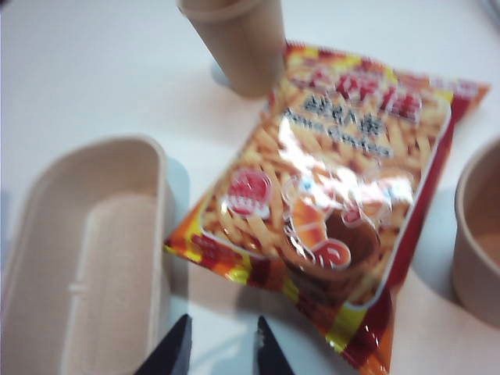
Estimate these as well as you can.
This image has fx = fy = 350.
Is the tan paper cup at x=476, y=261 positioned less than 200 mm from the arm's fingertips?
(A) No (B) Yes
B
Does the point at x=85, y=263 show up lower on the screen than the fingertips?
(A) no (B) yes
A
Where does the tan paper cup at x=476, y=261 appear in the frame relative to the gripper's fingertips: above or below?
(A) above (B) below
A
